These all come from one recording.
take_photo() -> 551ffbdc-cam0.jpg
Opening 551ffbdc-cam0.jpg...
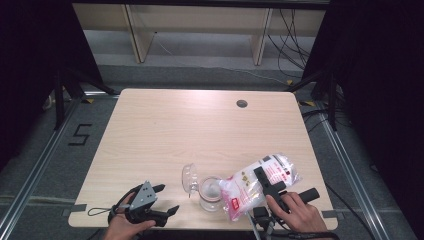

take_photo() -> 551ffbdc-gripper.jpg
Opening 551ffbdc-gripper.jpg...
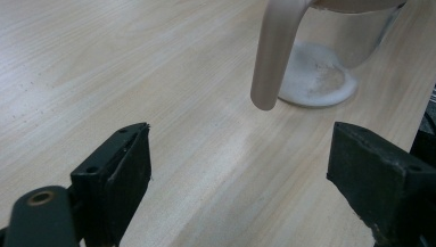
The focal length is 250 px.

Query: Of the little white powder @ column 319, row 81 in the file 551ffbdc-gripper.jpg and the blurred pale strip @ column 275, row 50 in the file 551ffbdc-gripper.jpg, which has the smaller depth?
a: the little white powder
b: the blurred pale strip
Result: b
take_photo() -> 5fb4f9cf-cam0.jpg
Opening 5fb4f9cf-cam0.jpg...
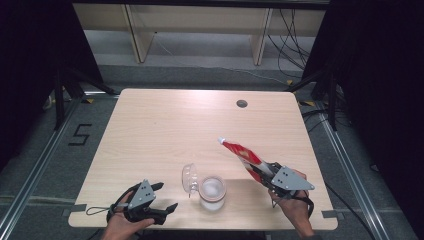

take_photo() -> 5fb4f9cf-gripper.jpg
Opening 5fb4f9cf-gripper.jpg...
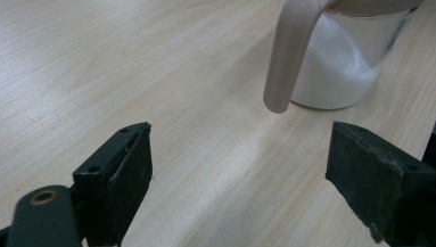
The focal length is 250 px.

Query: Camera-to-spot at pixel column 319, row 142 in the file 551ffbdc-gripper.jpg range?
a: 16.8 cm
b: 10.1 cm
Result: a
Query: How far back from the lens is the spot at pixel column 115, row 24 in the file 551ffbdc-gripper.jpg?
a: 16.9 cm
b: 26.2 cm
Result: b
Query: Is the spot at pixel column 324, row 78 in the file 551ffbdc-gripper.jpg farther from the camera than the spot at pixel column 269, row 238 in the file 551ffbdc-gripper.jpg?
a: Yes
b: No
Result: a
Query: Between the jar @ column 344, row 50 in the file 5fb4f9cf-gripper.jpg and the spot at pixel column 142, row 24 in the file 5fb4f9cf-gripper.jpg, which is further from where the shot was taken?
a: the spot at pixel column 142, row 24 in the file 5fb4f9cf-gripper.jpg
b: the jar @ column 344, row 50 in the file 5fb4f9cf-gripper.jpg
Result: a
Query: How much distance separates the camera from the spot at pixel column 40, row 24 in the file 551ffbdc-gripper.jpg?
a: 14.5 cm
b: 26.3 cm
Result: b
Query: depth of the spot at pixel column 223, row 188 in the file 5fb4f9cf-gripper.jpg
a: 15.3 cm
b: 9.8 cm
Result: a
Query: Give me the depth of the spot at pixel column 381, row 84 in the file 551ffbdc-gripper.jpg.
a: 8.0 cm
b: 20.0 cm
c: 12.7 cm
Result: b
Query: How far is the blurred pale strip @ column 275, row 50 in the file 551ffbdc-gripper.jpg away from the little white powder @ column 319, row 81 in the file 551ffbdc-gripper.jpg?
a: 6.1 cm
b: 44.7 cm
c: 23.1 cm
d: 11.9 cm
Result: a
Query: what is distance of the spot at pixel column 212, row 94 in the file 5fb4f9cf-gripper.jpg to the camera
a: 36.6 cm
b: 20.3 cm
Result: b
